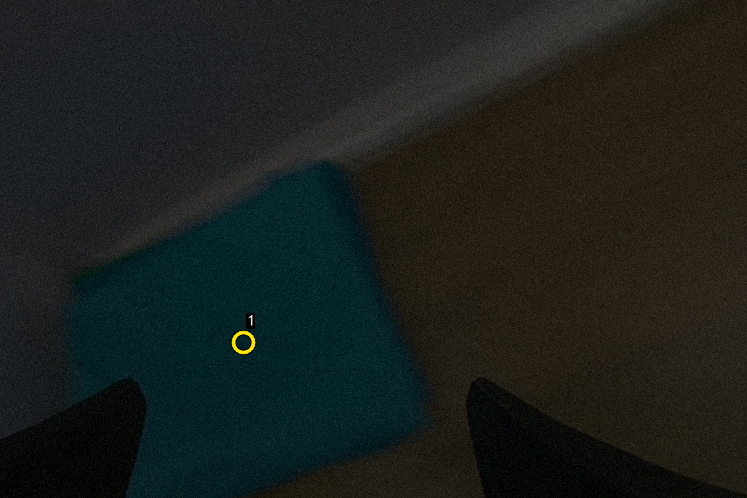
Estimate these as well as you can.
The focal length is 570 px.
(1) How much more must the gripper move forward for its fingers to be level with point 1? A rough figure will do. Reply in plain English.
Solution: Something like 15 centimetres.
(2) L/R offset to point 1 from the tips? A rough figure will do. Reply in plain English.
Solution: 5 centimetres left, roughly.
